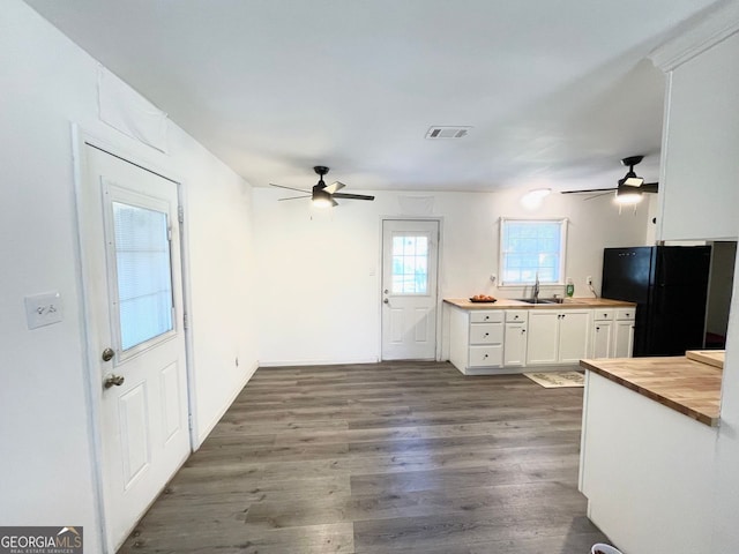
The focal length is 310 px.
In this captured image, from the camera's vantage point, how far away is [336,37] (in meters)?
1.30

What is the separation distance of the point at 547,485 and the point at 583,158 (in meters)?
2.85

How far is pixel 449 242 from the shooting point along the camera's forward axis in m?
4.50

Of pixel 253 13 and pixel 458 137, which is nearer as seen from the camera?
pixel 253 13

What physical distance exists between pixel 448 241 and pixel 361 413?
2.68 metres

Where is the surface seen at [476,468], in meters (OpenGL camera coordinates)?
(0.79, -1.41, -2.26)

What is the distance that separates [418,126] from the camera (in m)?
2.20

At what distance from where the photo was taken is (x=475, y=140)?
247 centimetres

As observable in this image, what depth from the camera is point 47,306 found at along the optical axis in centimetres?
121

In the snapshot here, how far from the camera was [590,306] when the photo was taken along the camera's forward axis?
3996 mm

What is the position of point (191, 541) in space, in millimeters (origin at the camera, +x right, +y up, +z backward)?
(-968, -1438, -1655)

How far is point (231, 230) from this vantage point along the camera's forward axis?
3.31 metres

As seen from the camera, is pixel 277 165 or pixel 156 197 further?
pixel 277 165

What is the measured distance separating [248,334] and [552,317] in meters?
3.97

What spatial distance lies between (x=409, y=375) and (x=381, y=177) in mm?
2558

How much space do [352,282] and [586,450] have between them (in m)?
3.15

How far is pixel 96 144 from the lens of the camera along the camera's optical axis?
1.46 m

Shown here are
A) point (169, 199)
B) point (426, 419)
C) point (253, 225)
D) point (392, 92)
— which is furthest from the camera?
point (253, 225)

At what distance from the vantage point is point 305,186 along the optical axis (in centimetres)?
404

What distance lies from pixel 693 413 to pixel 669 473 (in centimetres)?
35

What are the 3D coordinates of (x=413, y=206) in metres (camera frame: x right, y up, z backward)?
(0.64, 1.03, -4.43)

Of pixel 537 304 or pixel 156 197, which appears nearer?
pixel 156 197

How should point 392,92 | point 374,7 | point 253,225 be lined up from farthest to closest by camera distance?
point 253,225, point 392,92, point 374,7
